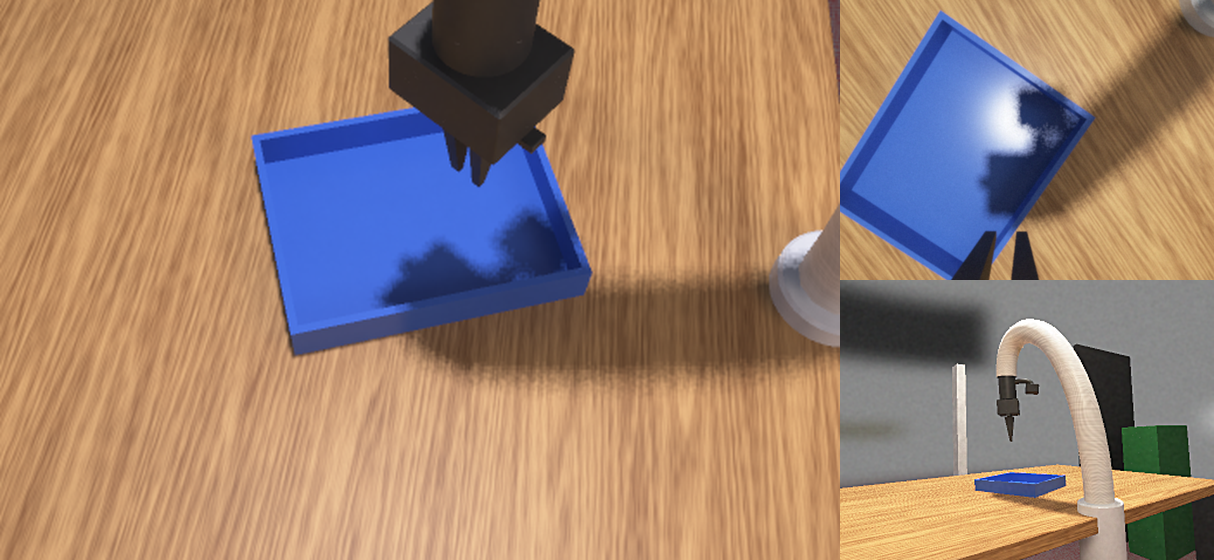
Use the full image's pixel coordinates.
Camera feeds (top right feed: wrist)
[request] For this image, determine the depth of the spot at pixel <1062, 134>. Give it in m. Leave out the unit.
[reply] 0.273
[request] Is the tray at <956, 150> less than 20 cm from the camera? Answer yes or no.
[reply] No.
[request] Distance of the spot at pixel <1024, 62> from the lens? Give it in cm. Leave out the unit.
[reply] 26.9
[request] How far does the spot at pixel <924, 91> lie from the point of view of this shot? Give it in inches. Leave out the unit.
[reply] 10.6
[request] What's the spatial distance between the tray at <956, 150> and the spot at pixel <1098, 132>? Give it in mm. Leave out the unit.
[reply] 154
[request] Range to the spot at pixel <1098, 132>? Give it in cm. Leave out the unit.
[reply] 27.5
